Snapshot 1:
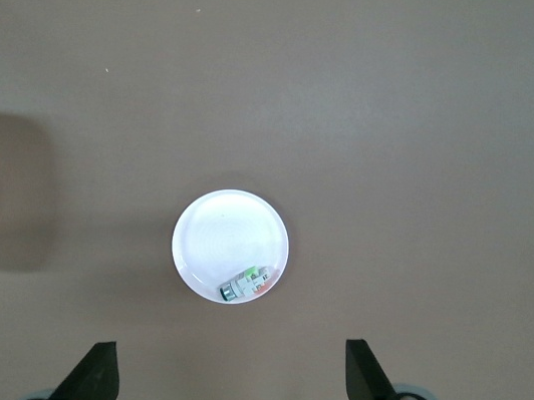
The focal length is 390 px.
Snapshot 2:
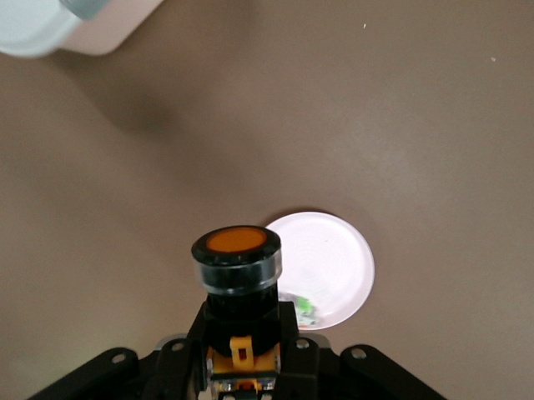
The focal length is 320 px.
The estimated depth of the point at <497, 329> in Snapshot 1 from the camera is 64.7 cm.
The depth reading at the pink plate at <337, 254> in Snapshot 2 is 47.1 cm.
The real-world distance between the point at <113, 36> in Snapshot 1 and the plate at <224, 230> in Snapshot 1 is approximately 34.4 cm.
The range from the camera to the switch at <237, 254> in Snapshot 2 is 11.7 cm.
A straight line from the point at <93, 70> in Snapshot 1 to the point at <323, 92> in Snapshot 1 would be 35.8 cm long.
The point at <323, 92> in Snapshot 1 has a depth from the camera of 60.2 cm.
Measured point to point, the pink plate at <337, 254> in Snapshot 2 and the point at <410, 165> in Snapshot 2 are 15.9 cm apart.
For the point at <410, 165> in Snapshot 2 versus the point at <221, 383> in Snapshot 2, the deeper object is the point at <410, 165> in Snapshot 2.
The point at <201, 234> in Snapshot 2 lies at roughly 48.0 cm from the camera.
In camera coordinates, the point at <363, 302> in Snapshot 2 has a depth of 47.3 cm.
